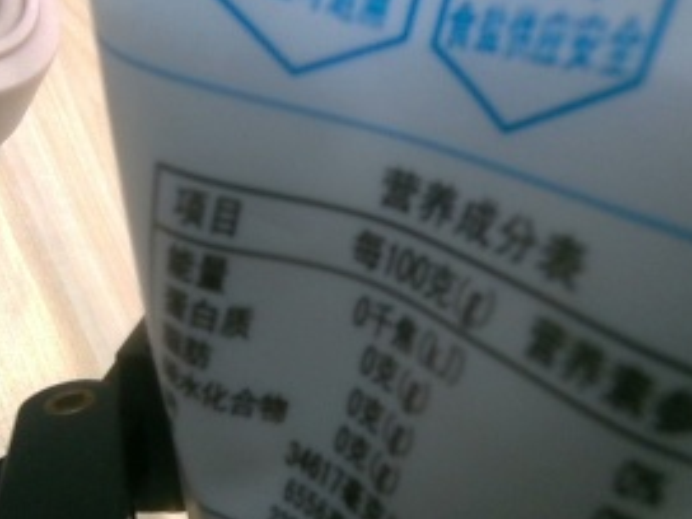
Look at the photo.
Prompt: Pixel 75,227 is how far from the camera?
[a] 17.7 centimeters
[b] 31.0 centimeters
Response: a

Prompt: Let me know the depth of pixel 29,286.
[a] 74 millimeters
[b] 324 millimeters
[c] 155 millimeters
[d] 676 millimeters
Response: c

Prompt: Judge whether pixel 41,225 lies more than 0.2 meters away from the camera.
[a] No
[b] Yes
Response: a

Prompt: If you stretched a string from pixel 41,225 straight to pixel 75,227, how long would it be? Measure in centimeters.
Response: 1.1 centimeters

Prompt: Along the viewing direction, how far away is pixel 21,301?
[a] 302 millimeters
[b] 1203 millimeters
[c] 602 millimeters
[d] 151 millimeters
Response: d

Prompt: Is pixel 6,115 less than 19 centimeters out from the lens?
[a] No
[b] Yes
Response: b

